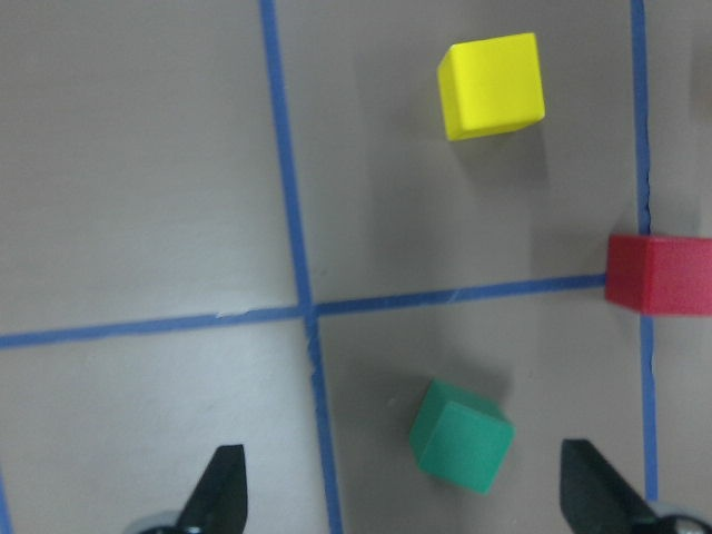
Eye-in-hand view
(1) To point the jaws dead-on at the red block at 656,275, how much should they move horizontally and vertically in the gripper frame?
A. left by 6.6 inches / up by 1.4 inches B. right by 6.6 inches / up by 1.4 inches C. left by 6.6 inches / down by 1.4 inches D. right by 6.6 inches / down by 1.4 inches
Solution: B
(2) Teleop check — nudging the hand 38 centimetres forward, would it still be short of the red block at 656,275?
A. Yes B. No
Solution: B
